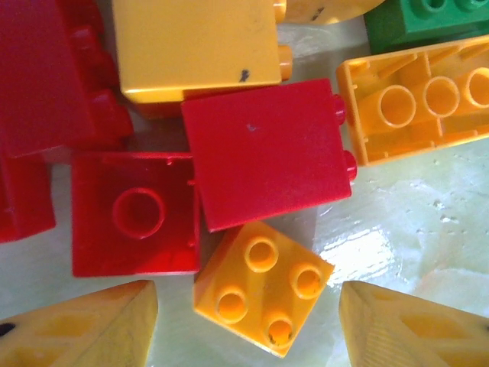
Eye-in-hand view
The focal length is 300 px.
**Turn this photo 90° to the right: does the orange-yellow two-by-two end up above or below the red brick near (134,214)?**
below

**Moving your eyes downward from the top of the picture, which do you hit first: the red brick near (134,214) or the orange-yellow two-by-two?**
the red brick

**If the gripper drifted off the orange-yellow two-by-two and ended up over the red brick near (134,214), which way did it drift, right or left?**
left

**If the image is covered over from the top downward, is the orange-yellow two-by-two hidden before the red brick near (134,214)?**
no

